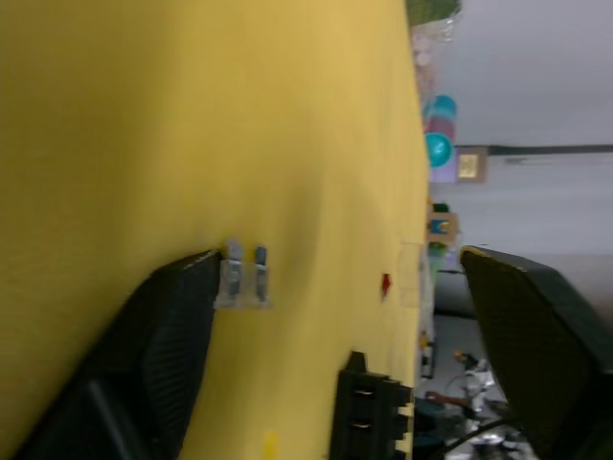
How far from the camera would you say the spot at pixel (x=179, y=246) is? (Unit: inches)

3.3 in

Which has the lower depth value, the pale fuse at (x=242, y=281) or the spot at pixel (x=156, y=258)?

the spot at pixel (x=156, y=258)

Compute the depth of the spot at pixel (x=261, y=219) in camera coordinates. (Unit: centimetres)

11.6 cm

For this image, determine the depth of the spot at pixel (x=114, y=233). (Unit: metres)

0.069 m

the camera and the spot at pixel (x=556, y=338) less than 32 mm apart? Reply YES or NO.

NO

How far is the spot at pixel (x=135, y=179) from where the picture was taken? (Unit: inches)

2.9 in

